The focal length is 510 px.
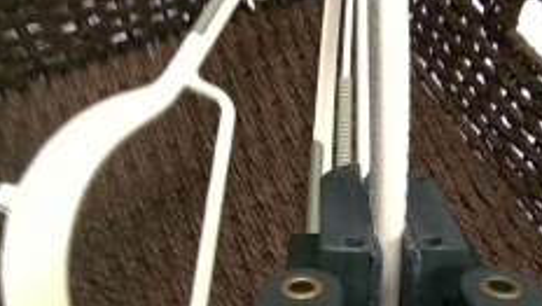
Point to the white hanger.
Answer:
(386, 73)

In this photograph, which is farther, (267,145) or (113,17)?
(113,17)

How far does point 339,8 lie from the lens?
316 millimetres

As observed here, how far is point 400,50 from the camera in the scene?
3.17 inches

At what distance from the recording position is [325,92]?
0.944 ft

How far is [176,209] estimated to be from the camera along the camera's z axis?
26.0 cm

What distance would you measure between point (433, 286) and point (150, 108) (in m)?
0.16

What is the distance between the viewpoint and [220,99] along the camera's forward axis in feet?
0.94

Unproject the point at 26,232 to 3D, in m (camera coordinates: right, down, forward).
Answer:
(-0.078, 0.026, 0.171)

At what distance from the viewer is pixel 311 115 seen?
0.29 metres

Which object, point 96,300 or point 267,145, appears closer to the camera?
point 96,300

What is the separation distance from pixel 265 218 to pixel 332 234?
175 mm

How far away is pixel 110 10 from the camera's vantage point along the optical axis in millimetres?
297

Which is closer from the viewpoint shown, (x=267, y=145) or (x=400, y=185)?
(x=400, y=185)

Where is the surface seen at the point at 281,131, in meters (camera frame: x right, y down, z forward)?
(0.007, -0.011, 0.284)

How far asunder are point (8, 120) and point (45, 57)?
41 mm

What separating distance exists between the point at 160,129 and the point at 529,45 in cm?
19.3

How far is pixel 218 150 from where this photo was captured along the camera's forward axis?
0.900ft
